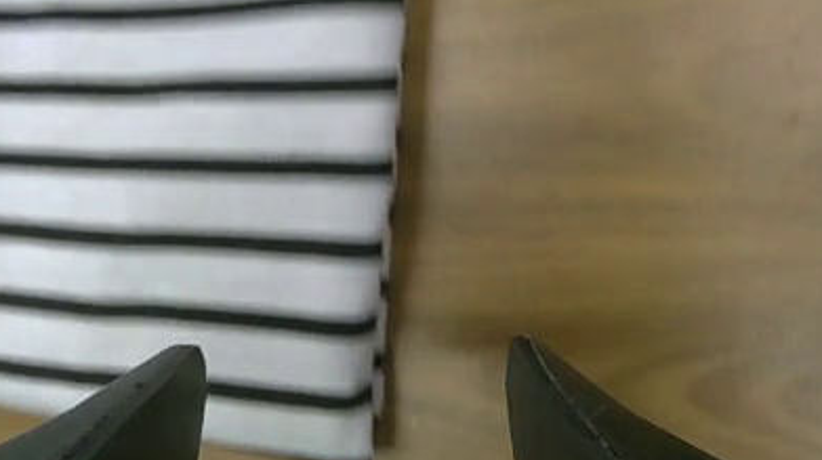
If the photo were flipped vertically, which side would the cloth at (57, 1) be on, left or right? Answer: left
If a marble started at the black strip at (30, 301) and rolled straight toward the right edge of the photo, would it cross the photo's centre line? Answer: yes
Which side edge of the image, left or right, would the black strip reach first if pushed sideways along the shortest route out? Answer: left
